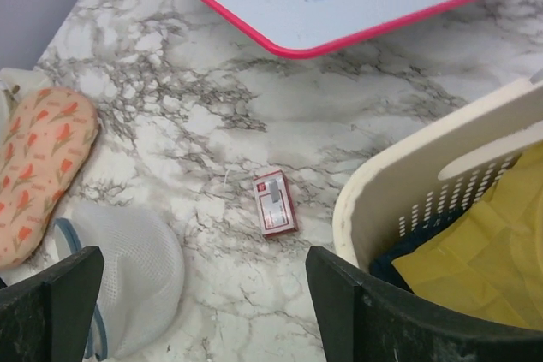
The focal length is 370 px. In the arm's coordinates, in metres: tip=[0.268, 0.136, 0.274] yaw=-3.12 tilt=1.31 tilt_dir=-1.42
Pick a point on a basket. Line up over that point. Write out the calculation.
Basket: at (432, 174)
Spot straight below the gripper: (318, 317)
Gap right in the image ≈ 0.102 m
Gap up in the image ≈ 0.064 m
Image right, in the arm's axes = (cos(yaw), sin(yaw)) = (cos(-3.12), sin(-3.12)) = (-1.000, -0.022)
Image up, in the arm's axes = (-sin(yaw), cos(yaw)) = (0.022, -1.000)
Move = gap right × image right + gap up × image up = 0.102 × (-1.000, -0.022) + 0.064 × (0.022, -1.000) = (-0.101, -0.066) m
Goal = tip + move = (0.268, 0.136) + (-0.101, -0.066) = (0.167, 0.070) m
Distance to move = √((-0.101)² + (-0.066)²) = 0.121 m
Lined up to begin with (within 0.02 m)? 0.121 ≥ 0.02, so no
